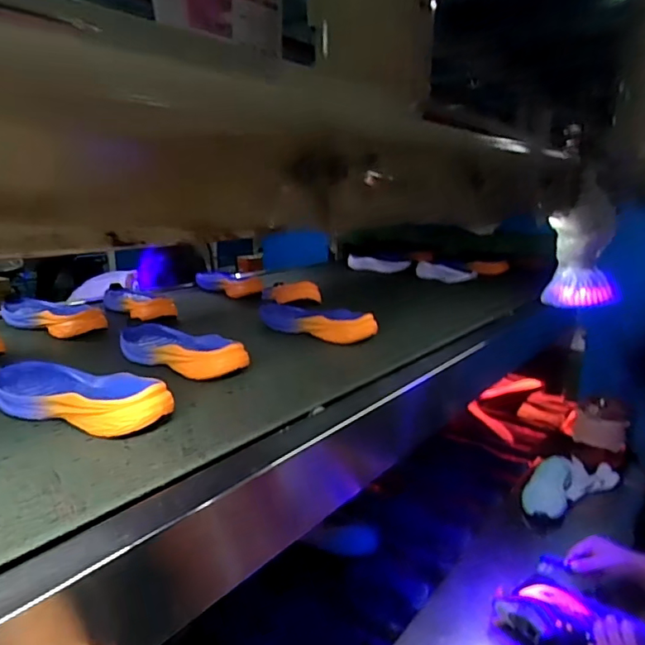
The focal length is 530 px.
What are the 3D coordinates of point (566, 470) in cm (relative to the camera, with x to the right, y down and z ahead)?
(60.0, 36.3, 130.5)

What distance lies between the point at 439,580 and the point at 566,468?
0.490 meters

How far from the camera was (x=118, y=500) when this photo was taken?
1.411ft

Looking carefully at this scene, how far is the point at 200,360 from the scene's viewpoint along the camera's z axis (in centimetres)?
69.6

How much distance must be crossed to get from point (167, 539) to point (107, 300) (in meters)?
0.550

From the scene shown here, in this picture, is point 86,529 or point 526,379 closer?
point 86,529

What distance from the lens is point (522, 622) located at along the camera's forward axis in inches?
32.33

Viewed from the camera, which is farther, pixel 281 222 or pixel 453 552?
pixel 453 552

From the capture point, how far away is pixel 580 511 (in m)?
1.234

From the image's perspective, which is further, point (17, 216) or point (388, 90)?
point (388, 90)

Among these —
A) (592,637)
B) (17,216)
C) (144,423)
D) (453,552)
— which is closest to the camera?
(17,216)

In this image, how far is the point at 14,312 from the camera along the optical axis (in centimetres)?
98.4

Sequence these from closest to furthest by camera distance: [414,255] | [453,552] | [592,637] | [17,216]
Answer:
[17,216] < [592,637] < [453,552] < [414,255]

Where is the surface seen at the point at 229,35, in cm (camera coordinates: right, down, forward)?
(-17.7, -54.8, 101.2)

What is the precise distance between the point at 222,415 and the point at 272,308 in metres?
0.448

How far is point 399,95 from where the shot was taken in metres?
1.163

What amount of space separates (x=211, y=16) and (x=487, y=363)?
3.404 feet

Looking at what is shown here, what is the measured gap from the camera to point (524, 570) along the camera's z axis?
36.43 inches

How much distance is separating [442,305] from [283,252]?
70.7cm

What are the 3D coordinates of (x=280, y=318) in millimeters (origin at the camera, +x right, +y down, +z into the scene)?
(-76, -7, 966)

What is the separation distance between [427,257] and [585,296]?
40.10 inches

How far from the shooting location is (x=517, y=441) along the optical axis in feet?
5.413

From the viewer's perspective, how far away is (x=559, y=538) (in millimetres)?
1163
